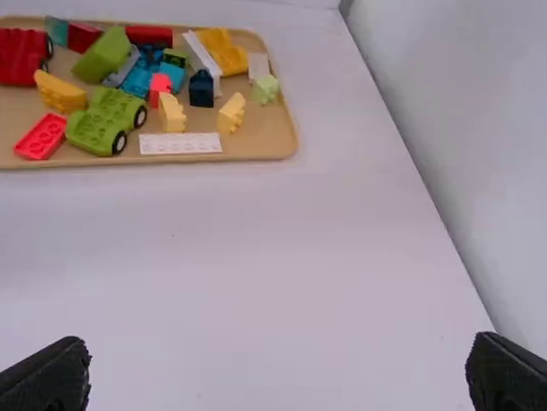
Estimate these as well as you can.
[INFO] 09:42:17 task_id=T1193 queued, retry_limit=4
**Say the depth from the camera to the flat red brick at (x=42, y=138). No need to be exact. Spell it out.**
forty-four centimetres

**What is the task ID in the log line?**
T1193

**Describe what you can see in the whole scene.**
A tan tray holding colourful toy building bricks, some with wheels, sits on a pale surface at the upper left. The rest of the surface is mostly empty, with a plain light wall or panel on the right. Two dark gripper fingers show at the bottom corners.

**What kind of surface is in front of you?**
It is a plain, pale white surface, like a tabletop.

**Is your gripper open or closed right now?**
Your gripper is open, with its two dark fingers far apart.

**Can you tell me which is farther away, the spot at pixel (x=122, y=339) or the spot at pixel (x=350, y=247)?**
the spot at pixel (x=350, y=247)

